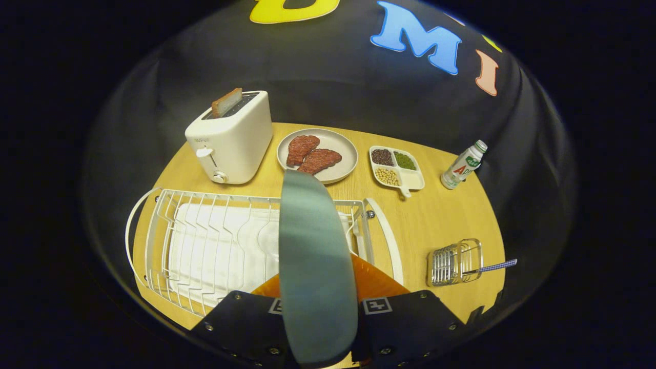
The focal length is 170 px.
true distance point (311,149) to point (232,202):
24 cm
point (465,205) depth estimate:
40 cm
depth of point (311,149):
42 cm
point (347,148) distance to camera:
44 cm
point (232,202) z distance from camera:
30 cm
